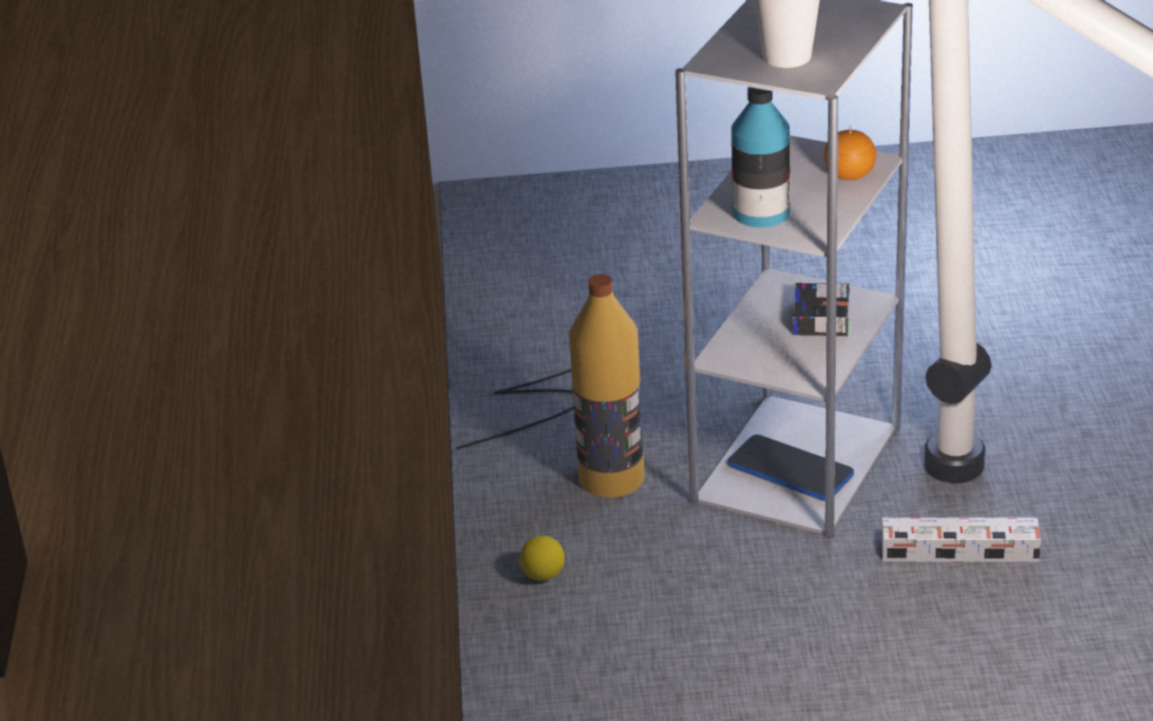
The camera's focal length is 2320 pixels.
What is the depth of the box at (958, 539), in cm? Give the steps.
Actual span ≈ 19.5 cm
Opposite edges: (882, 539), (1039, 539)
Span in pixels = 1039 - 882 = 157 px
Depth = focal length × actual span / span in pixels = 2320 × 19.5 / 157 = 288.2 cm
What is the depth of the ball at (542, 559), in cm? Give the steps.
Actual span ≈ 5.6 cm
Opposite edges: (542, 535), (542, 580)
Span in pixels = 580 - 535 = 45 px
Depth = focal length × actual span / span in pixels = 2320 × 5.6 / 45 = 288.7 cm
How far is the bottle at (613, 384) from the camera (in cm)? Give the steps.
Actual span ≈ 8.6 cm
Opposite edges: (573, 387), (639, 383)
Span in pixels = √((639 - 573)² + (387 - 383)²) = 66 px
Depth = focal length × actual span / span in pixels = 2320 × 8.6 / 66 = 302.3 cm
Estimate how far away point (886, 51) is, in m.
3.71
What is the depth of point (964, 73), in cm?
275.1
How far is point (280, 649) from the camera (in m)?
4.07
